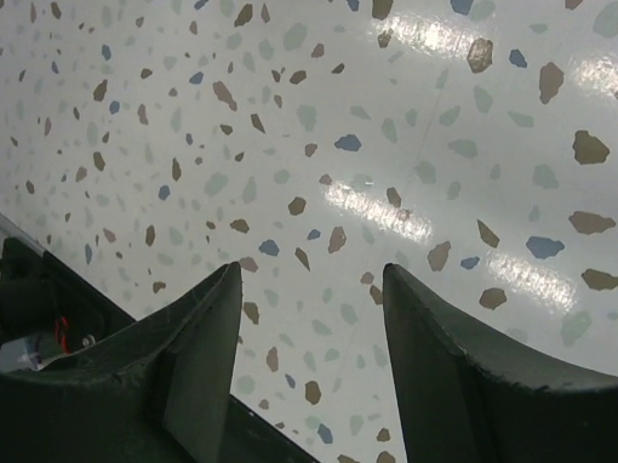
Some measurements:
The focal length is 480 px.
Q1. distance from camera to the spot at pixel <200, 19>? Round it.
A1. 37 cm

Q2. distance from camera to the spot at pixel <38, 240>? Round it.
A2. 54 cm

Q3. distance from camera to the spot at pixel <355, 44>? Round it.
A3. 30 cm

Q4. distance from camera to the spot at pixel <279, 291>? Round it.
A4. 36 cm

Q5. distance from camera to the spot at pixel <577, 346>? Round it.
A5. 26 cm

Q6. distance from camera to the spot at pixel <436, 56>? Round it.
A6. 28 cm

